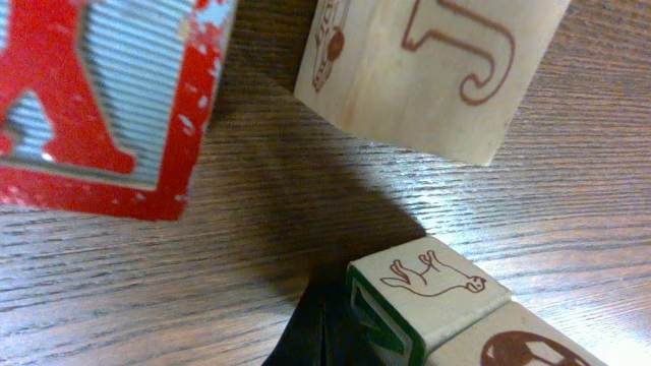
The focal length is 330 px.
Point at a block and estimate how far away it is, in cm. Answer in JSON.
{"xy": [419, 66], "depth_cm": 4.4}
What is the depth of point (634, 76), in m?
0.106
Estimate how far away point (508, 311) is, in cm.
7.6
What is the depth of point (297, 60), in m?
0.069
